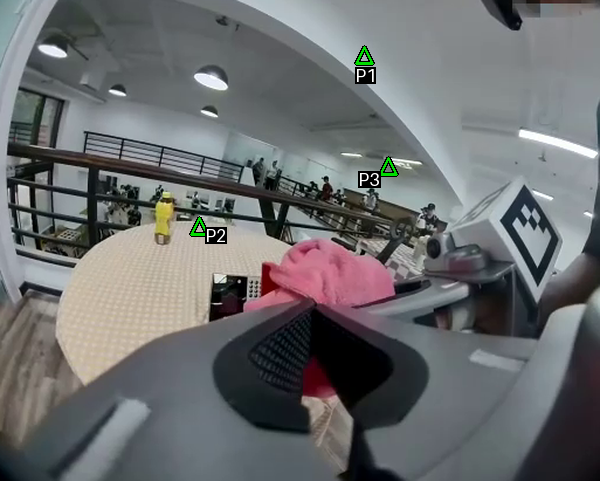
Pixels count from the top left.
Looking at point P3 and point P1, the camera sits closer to point P1.
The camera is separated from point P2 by 3 feet.
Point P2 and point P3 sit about 25 feet from each other.
